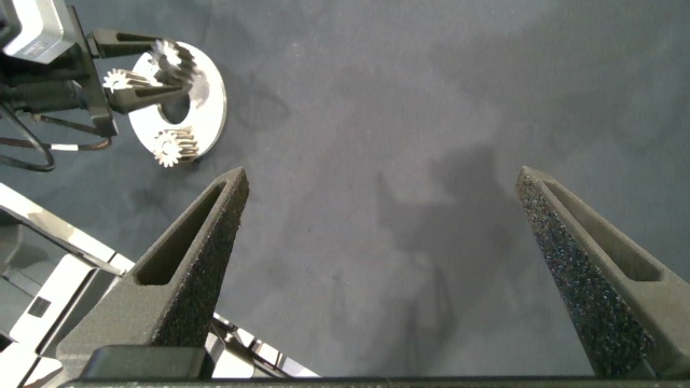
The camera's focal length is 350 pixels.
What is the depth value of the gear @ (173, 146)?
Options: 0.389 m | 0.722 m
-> 0.389 m
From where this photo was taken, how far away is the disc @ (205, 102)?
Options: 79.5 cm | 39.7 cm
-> 39.7 cm
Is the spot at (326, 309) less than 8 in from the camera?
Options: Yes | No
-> No
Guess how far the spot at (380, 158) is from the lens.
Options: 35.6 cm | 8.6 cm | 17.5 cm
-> 35.6 cm
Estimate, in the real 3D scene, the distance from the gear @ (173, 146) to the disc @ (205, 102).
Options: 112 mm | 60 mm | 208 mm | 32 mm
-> 60 mm
